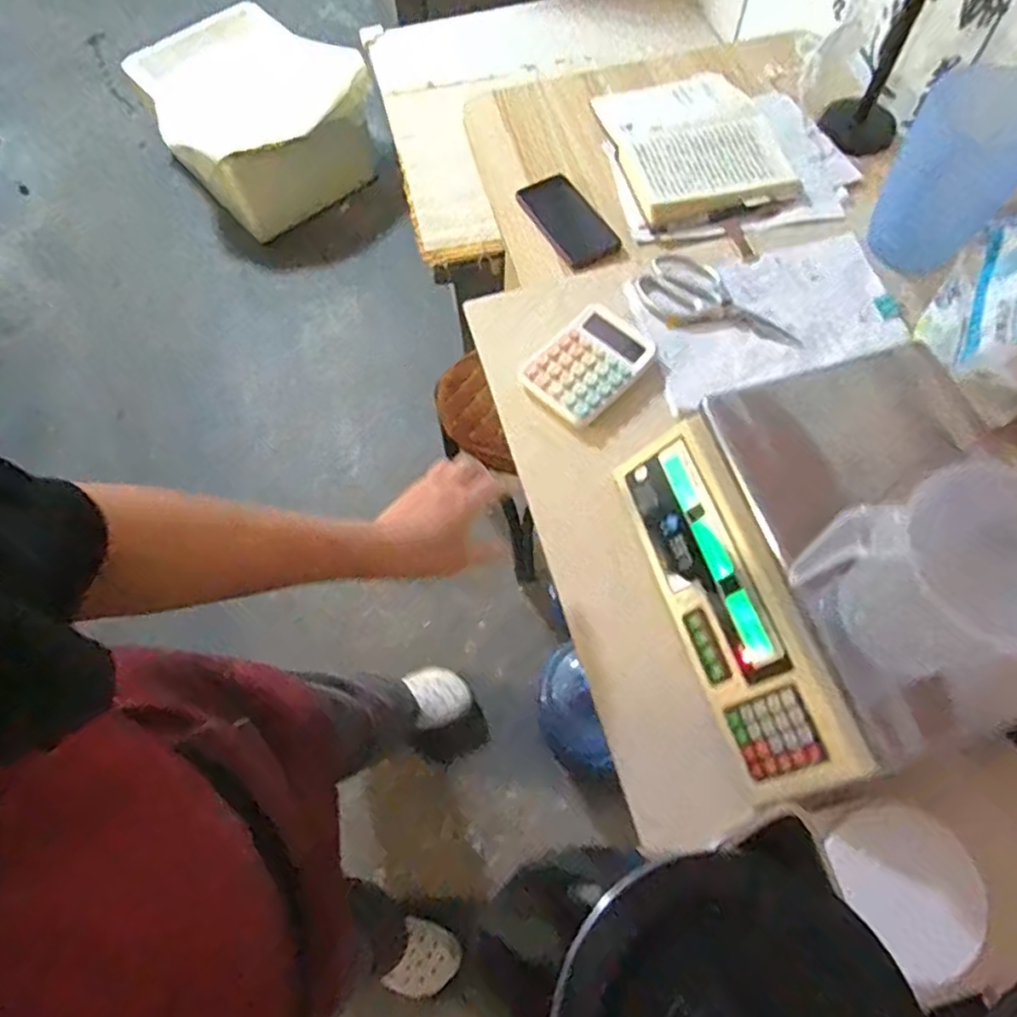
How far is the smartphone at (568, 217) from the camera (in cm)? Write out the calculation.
Opposite edges: (537, 182), (601, 263)
True size across the line of sight: about 13.8 cm
Size in pixels = sqrt((601 - 537)^2 + (263 - 182)^2) = 103 px
Focal length: about 650 px
Depth = focal length * true size / size in pixels = 650 * 13.8 / 103 = 87.1 cm
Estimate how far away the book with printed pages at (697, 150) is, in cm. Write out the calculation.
Opposite edges: (619, 169), (770, 128)
True size across the line of sight: about 21.7 cm
Size in pixels = sqrt((770 - 619)^2 + (169 - 128)^2) = 156 px
Depth = focal length * true size / size in pixels = 650 * 21.7 / 156 = 90.4 cm
